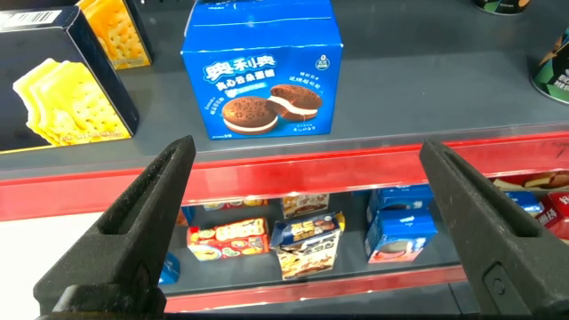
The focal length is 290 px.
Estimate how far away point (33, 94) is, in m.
0.227
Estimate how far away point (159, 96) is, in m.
0.313
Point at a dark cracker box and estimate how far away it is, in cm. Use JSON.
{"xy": [61, 89], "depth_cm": 22.8}
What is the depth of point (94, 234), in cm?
7.6
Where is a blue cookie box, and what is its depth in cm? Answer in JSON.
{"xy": [262, 76], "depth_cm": 22.2}
